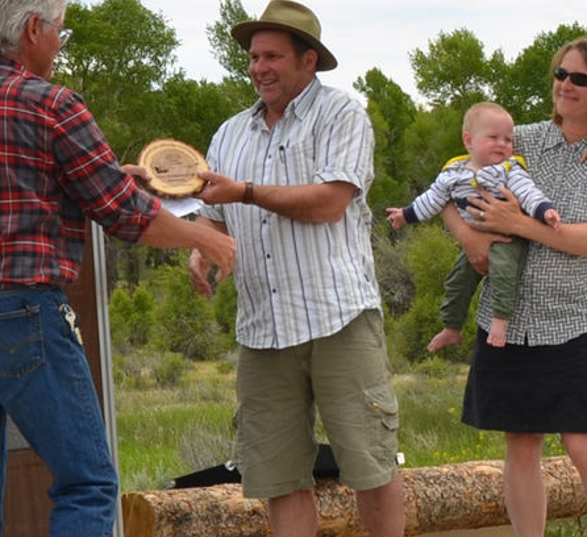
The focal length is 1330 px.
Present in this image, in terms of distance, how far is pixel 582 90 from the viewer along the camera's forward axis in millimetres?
5073

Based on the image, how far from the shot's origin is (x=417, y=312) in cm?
1778

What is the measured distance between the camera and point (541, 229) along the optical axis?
493cm

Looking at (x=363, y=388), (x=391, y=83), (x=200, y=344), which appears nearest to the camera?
(x=363, y=388)

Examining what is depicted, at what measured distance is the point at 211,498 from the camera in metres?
5.61

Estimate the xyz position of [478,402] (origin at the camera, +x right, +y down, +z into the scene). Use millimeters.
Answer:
(723, 522, 5195)

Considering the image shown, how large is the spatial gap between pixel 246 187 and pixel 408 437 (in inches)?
286

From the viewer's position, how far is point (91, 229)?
15.7 ft

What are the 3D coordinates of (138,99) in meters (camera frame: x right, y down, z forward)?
(-4.19, -4.58, 36.27)

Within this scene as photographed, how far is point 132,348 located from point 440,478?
18463 mm

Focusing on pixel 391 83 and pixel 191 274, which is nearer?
pixel 191 274

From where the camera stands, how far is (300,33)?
4846mm

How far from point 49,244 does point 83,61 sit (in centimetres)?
3293

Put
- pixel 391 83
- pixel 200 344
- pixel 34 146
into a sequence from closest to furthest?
pixel 34 146 → pixel 200 344 → pixel 391 83

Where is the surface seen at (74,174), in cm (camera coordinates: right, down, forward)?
(-66, -28, 403)

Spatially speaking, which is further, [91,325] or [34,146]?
[91,325]

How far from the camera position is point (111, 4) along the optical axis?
122 feet

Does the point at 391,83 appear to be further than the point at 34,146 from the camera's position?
Yes

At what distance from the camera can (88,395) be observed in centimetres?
410

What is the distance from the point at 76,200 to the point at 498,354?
6.15 ft

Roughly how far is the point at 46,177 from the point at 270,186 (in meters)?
0.93

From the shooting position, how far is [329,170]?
4.70 m

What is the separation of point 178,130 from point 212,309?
43.8 ft
